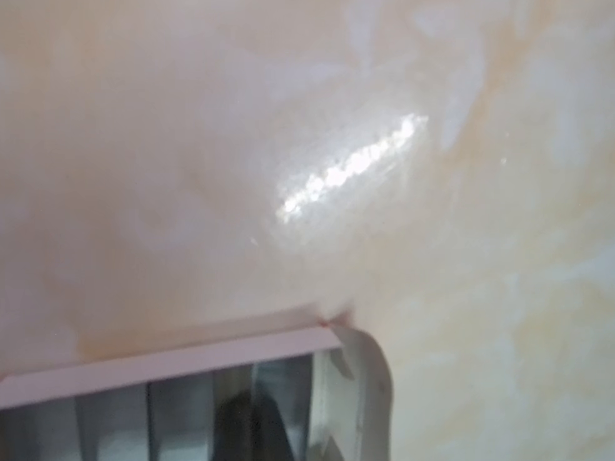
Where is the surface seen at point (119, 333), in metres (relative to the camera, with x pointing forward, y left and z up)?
(0.082, 0.038, -0.019)

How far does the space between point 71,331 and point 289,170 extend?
5.1 centimetres

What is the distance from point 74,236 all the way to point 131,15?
0.04 m

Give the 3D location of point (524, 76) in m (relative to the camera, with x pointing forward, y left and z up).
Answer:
(0.089, -0.043, 0.029)

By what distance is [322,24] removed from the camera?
7.1cm

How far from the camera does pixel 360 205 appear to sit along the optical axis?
8.8 centimetres

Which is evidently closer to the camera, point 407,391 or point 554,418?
point 407,391

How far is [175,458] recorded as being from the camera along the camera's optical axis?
9.6 cm

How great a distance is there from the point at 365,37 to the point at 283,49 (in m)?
0.01

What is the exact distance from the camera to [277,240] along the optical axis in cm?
8.5

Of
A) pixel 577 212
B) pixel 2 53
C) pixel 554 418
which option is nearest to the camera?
pixel 2 53

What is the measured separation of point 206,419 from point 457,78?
0.276 ft

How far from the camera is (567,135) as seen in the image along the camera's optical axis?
9.8 centimetres

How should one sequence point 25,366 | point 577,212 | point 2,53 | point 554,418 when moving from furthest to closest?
1. point 554,418
2. point 577,212
3. point 25,366
4. point 2,53

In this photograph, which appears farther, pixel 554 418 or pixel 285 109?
pixel 554 418

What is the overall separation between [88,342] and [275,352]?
38mm

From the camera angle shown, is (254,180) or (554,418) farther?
(554,418)

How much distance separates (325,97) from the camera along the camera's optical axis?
77mm

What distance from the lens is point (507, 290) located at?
112 mm

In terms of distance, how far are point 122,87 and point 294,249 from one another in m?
0.04

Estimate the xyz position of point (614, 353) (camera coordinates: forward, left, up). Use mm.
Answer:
(136, -85, -31)

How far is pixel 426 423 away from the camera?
123 millimetres

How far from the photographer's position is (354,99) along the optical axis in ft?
0.26
